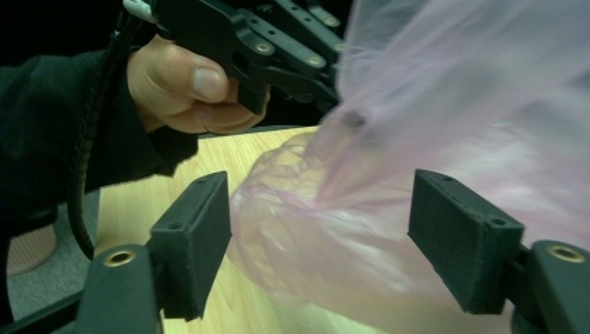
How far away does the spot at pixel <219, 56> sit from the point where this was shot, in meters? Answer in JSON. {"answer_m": 0.138}
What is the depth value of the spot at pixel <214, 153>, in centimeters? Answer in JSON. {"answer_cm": 50.5}
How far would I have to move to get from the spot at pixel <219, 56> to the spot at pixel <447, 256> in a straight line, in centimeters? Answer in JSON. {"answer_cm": 12.1}
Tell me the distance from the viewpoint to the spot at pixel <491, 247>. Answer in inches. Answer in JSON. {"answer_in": 2.6}
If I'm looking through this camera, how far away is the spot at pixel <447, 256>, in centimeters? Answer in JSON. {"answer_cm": 8.0}
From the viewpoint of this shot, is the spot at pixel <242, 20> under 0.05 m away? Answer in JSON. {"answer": false}
